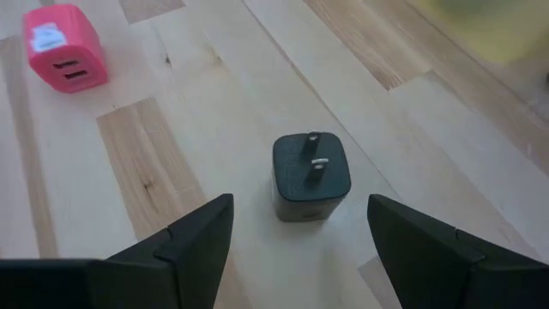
I'm trying to aim at the small black cube-shaped plug at pixel (312, 175) — tell me the sideways and up/down shift. I need it in millimetres. Count left and down as positive. (-5, -9)
